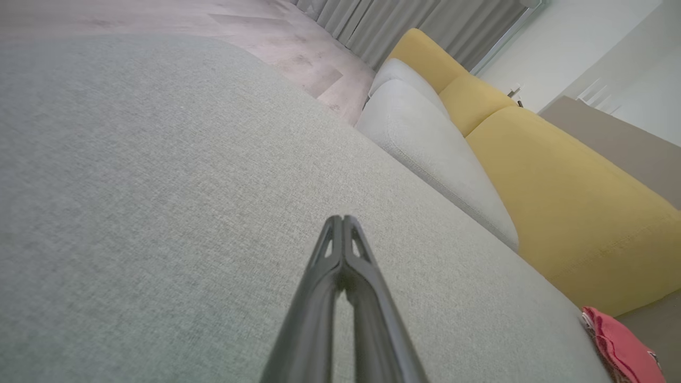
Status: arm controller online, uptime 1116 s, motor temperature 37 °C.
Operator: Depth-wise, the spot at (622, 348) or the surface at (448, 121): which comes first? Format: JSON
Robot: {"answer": "spot at (622, 348)"}
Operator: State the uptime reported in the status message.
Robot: The reported uptime is 1116 s.
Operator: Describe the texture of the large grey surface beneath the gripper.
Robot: Finely woven, speckled fabric
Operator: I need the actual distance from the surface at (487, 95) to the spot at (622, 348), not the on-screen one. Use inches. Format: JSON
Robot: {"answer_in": 64.7}
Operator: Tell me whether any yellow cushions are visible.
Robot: Yes, along the right side.
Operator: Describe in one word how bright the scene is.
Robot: Bright
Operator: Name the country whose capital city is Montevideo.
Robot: Montevideo is the capital of Uruguay.
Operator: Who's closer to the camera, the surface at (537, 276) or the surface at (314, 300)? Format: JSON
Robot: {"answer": "surface at (314, 300)"}
